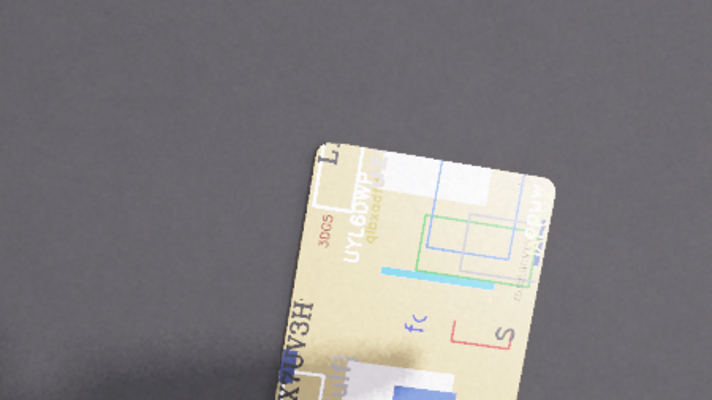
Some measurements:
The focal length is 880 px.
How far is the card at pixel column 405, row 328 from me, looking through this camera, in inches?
7.6
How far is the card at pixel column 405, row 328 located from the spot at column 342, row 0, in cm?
7.2
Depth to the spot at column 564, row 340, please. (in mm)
201
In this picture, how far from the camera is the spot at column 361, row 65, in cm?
18.8
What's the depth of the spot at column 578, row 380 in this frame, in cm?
20.3
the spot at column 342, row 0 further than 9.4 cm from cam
yes
